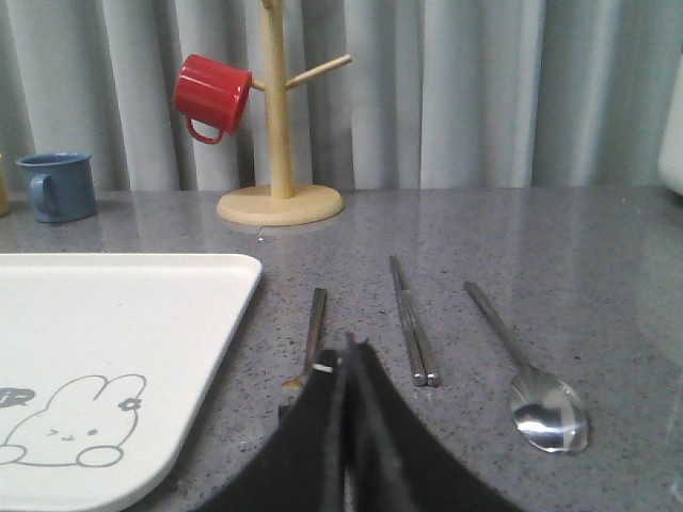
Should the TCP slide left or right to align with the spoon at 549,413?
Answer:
right
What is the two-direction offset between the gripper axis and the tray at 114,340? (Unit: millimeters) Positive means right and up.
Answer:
[-148, -107]
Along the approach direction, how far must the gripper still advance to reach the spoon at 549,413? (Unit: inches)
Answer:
4.6
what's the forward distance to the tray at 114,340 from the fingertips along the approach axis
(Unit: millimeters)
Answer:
197
